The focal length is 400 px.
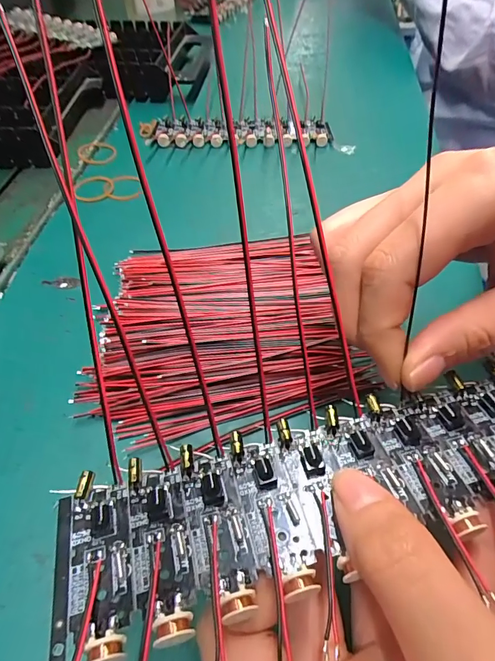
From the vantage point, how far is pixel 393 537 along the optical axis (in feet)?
0.29

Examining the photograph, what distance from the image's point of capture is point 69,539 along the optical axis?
109mm

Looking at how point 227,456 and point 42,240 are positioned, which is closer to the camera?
point 227,456

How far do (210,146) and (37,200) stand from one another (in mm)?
153

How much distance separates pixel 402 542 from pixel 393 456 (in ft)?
0.12

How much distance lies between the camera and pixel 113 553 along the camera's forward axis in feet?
0.35

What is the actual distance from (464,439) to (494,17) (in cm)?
54.8

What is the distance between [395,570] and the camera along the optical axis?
8.4cm

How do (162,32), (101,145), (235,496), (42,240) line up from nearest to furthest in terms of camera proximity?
(235,496) < (42,240) < (101,145) < (162,32)

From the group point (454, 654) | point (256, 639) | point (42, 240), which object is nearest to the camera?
point (454, 654)

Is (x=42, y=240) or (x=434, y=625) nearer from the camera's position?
(x=434, y=625)

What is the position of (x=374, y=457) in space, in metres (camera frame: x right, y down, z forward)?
(0.039, 0.039, 0.123)

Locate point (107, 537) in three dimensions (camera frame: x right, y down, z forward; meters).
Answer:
(-0.038, 0.057, 0.109)

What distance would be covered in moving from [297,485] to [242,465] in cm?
1.8

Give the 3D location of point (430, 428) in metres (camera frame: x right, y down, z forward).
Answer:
(0.059, 0.032, 0.129)

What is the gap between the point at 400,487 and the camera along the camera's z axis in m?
0.12

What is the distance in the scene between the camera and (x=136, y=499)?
11.7 centimetres

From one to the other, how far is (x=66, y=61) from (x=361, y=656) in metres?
0.49

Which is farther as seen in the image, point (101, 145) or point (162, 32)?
point (162, 32)

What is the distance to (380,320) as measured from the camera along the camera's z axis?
12.6cm

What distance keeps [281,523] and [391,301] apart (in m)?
0.07

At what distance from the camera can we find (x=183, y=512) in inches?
4.48

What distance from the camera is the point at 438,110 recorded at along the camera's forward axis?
2.041ft
